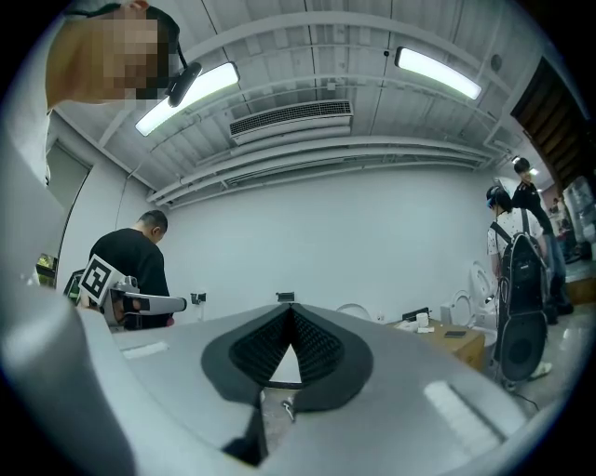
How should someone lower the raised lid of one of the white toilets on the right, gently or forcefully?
Gently

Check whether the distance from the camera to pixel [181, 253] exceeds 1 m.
Yes.

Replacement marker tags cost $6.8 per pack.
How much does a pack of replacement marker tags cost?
A pack of replacement marker tags costs $6.8.

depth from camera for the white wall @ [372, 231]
Around 1.42 m.

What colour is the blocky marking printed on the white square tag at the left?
Black

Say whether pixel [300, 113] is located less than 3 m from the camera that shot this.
Yes.

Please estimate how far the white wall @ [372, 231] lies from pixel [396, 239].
Around 0.28 m.

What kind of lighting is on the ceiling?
Bright rectangular white lights

